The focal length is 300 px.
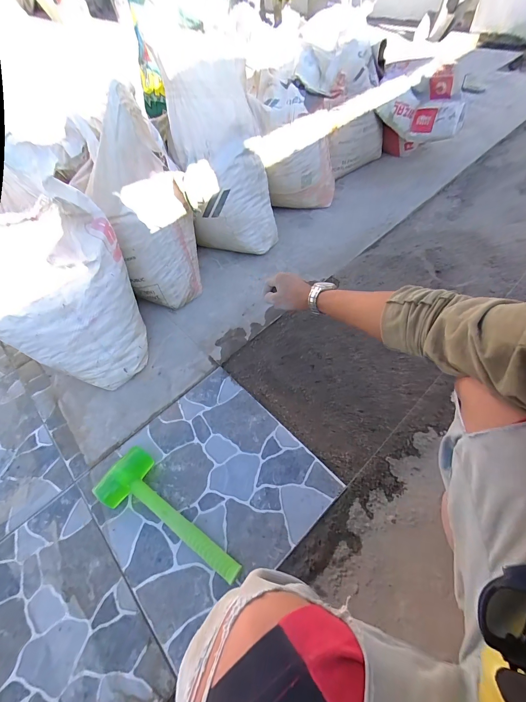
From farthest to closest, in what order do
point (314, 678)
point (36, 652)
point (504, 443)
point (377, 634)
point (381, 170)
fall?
point (381, 170), point (36, 652), point (504, 443), point (377, 634), point (314, 678)

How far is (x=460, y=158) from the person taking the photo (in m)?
1.21

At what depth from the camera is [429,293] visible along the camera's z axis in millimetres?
420

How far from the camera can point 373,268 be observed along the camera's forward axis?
90.0cm

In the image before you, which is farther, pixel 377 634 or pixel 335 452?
pixel 335 452

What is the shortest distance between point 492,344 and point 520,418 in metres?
0.09

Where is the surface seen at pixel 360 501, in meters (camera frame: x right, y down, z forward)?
(0.192, 0.295, 0.597)

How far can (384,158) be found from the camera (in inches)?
46.10

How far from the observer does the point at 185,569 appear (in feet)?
1.79

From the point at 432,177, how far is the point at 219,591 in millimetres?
1433

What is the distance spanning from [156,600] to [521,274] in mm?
1189

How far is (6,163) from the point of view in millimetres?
588

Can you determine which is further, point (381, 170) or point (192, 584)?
point (381, 170)

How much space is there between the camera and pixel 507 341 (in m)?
0.29

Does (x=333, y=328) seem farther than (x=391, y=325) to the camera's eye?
Yes

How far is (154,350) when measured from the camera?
80.8 cm

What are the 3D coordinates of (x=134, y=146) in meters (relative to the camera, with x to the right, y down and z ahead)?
(-0.268, -0.427, 0.633)

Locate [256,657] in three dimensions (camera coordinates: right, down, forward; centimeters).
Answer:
(-0.4, 18.9, 18.7)

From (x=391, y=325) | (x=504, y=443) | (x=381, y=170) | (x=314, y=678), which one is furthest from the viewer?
(x=381, y=170)

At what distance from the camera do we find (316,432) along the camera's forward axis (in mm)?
673

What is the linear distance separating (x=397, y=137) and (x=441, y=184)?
24.0cm

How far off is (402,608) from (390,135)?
1365mm

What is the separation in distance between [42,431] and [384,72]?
1432mm
